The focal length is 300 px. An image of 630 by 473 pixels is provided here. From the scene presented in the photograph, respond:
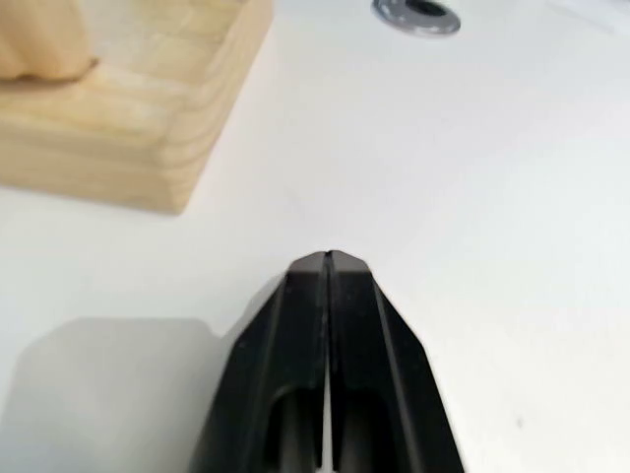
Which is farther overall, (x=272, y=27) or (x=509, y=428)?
(x=272, y=27)

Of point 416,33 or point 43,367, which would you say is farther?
point 416,33

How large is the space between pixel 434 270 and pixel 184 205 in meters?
0.09

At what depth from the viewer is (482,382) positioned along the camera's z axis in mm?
88

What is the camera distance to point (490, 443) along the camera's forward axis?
0.08 m

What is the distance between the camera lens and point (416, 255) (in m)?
0.10

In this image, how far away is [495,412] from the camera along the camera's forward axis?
0.08m

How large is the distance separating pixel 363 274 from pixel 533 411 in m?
0.06

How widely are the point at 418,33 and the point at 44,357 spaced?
233 millimetres

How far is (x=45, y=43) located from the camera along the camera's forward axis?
0.09 metres

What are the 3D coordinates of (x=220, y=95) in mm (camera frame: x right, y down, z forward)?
(-39, -61, 117)

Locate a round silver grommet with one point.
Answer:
[413,11]

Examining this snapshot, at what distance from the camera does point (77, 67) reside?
100mm

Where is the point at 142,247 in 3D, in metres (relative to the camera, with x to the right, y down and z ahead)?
(-0.056, -0.001, 0.095)

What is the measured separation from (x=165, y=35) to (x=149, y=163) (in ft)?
0.24

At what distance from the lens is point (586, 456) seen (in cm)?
8.0

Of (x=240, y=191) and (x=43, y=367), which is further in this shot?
(x=240, y=191)

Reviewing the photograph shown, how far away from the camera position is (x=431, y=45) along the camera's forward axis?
17.7 cm
